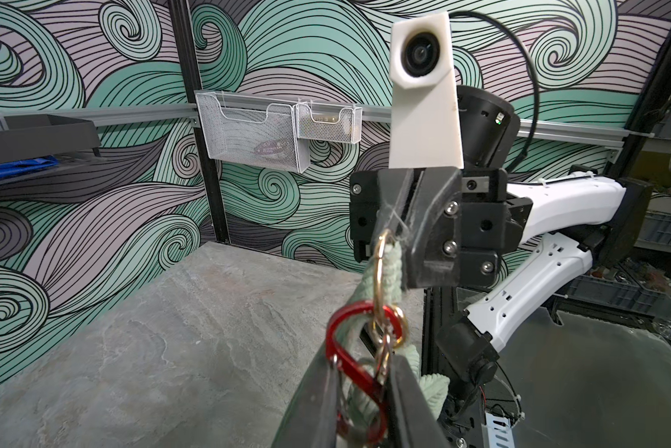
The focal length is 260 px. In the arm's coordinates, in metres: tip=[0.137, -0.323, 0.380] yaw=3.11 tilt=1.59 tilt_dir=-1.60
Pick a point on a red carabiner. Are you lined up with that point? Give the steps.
Red carabiner: at (348, 347)
Spot straight below the gripper: (361, 369)
Offset right in the picture ≈ -0.006 m
Offset up in the picture ≈ -0.001 m
Picture right, in the arm's axes = (cos(yaw), sin(yaw)) = (cos(3.11), sin(3.11)) = (-1.000, 0.032)
Picture up, in the arm's axes = (-sin(yaw), cos(yaw)) = (-0.032, -1.000)
Move = offset right * picture right + offset up * picture up = -0.006 * (-1.000, 0.032) + (-0.001) * (-0.032, -1.000) = (0.006, 0.001) m
Target = tip + move = (0.137, -0.323) + (0.006, 0.001) = (0.143, -0.322) m
Distance to move = sqrt(0.006^2 + 0.001^2) = 0.006 m
Lined up (within 0.02 m)? 0.006 < 0.02, so yes
